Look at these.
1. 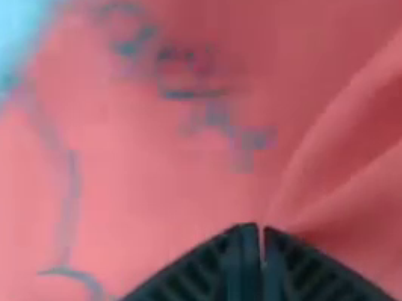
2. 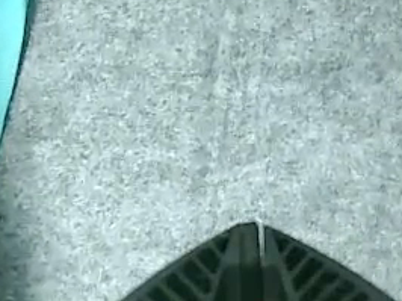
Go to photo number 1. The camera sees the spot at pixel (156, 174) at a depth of 17.0 centimetres.
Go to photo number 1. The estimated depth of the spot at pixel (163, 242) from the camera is 17.6 centimetres.
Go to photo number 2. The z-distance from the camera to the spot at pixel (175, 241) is 23.5 centimetres.
